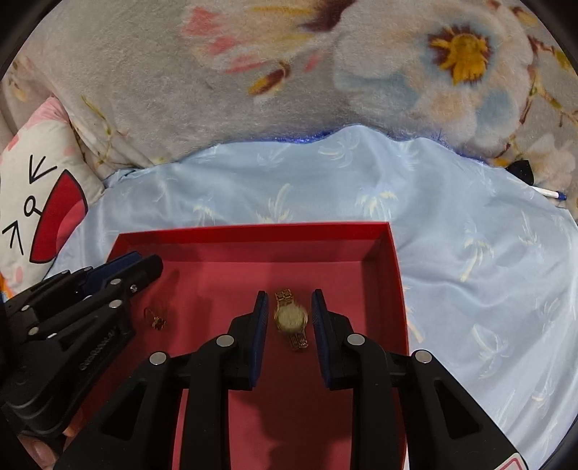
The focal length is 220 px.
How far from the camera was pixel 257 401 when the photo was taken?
0.413ft

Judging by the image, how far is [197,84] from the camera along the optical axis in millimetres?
191

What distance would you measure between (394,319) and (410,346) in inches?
1.65

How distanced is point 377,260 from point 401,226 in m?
0.036

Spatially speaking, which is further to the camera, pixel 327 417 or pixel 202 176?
pixel 202 176

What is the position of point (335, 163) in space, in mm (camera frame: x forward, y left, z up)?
(204, -43, 77)

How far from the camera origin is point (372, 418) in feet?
0.130

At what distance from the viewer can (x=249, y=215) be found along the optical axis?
0.649 ft

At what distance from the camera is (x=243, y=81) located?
0.187 metres

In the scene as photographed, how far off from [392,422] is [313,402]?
0.342ft

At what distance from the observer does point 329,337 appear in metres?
0.077

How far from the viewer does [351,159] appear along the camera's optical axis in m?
0.196

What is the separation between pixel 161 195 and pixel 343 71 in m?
0.256

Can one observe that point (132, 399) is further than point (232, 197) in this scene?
No

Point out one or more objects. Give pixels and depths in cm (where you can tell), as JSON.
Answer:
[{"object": "gold wristwatch", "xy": [291, 318], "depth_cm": 14.4}, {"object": "white pen", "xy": [551, 194]}, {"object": "red open box", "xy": [253, 231], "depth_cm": 15.6}]

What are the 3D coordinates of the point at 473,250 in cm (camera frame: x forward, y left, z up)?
(13.8, -14.9, -0.6)

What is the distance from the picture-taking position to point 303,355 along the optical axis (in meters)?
0.141

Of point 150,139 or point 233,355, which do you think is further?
point 150,139
